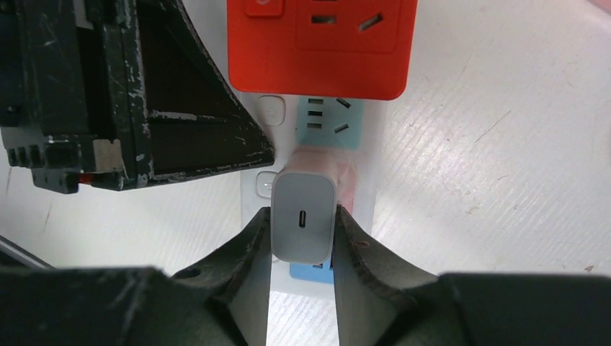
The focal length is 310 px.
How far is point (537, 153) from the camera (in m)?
0.174
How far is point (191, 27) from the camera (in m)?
0.120
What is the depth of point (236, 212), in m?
0.218
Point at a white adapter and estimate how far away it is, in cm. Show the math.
Location: (304, 190)
Edge pixels: (271, 204), (335, 210)
Size in the image = √((335 − 271)² + (210 − 204)²) = 64 px
True size ≈ 2.7 cm
Depth = focal length × true size ÷ size in the image = 310 × 2.7 ÷ 64 = 13.1 cm
